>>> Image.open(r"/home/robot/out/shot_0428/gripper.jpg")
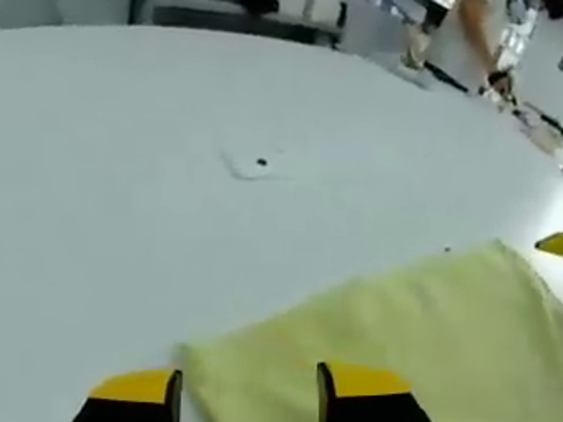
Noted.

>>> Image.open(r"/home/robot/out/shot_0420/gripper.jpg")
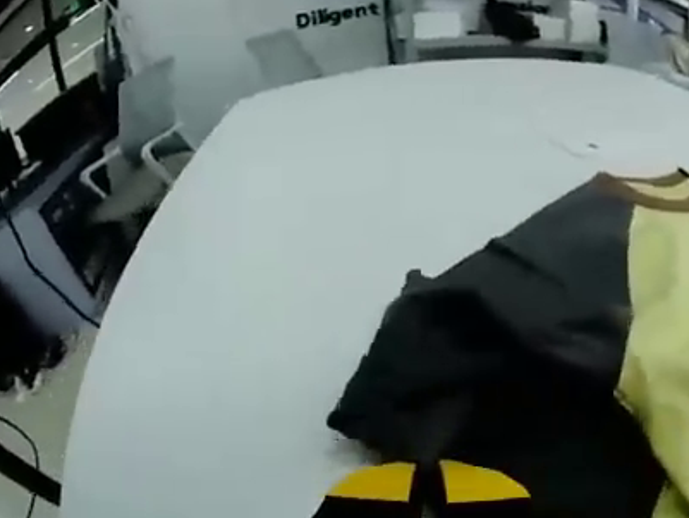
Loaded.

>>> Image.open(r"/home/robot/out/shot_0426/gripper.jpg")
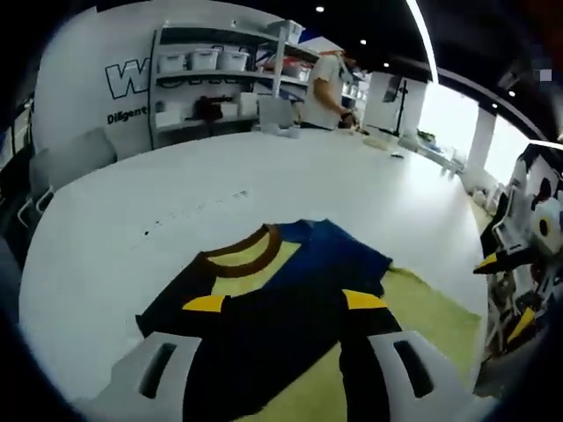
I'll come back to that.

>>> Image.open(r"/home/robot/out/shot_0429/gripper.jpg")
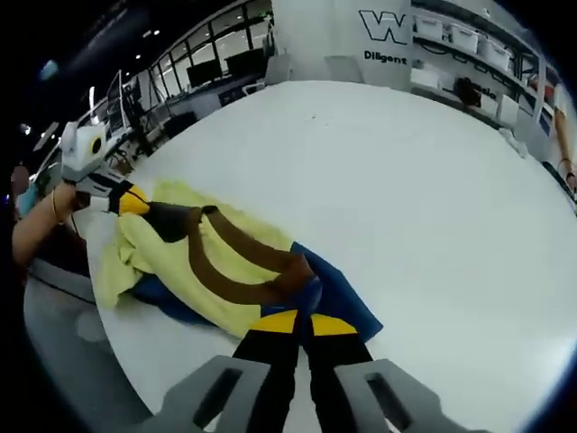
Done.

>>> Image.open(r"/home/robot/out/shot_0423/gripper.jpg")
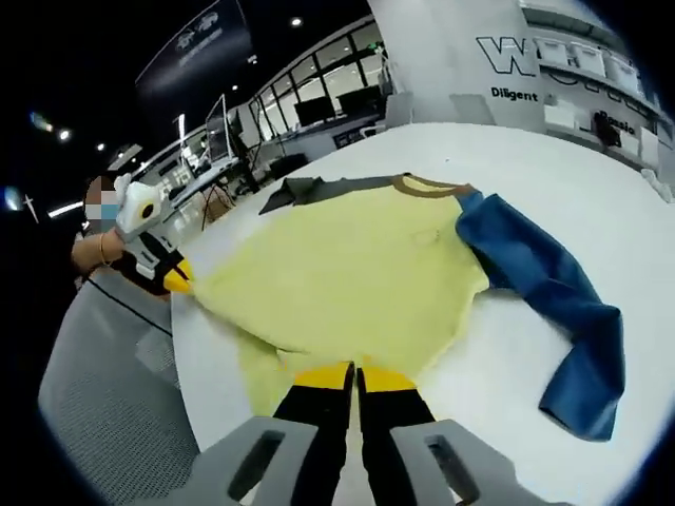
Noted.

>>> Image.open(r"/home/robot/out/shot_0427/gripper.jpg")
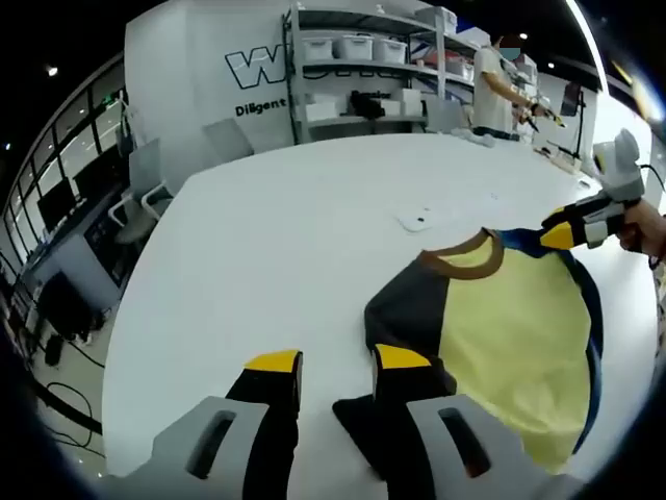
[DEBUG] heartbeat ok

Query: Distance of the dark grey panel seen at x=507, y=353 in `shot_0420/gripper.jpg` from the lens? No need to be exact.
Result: 5 inches.
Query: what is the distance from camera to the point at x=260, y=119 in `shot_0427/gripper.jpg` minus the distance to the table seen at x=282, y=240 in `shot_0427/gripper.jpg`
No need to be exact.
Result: 63 inches.
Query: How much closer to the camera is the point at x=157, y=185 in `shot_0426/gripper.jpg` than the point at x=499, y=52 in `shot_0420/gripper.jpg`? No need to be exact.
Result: 64 inches.
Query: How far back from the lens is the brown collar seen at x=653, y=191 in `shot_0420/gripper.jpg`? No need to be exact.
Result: 9 inches.
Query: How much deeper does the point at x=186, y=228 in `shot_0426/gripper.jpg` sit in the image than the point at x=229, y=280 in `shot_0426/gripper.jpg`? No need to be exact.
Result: 3 inches.
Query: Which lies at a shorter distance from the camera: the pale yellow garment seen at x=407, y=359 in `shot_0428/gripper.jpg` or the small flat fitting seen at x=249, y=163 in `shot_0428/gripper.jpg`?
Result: The pale yellow garment.
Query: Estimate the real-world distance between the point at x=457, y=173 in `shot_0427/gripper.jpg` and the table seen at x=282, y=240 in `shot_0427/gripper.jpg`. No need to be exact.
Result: 17 inches.
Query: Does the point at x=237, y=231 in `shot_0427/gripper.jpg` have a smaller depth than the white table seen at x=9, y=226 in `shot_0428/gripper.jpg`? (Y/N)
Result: N.
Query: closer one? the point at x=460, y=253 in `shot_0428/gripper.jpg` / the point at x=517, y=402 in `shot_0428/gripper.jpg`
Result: The point at x=517, y=402 in `shot_0428/gripper.jpg`.
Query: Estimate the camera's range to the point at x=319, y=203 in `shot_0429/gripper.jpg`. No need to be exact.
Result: 9 inches.
